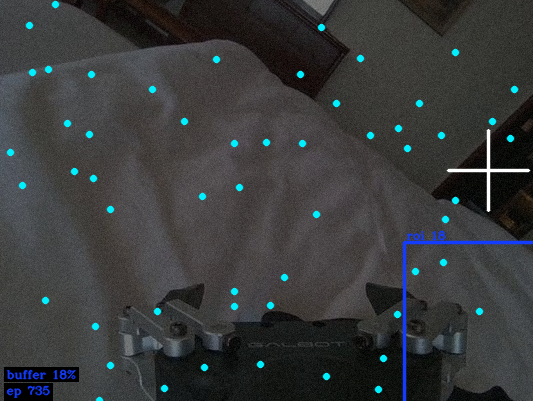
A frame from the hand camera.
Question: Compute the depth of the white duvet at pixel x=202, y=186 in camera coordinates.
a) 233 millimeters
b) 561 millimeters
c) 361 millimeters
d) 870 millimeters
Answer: c) 361 millimeters

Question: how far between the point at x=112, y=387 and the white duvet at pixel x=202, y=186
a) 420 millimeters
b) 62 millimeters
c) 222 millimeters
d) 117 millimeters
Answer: c) 222 millimeters

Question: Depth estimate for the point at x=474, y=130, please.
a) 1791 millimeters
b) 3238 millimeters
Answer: b) 3238 millimeters

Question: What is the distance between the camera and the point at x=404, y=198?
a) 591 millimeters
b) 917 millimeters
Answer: b) 917 millimeters

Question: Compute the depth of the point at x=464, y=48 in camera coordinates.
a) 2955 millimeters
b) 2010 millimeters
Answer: a) 2955 millimeters

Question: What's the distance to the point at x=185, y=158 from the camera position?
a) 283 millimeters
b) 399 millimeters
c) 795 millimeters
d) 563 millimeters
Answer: b) 399 millimeters

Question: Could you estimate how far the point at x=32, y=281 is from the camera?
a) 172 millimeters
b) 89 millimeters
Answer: a) 172 millimeters

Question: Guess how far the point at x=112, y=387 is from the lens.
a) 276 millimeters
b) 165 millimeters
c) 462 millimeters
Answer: b) 165 millimeters

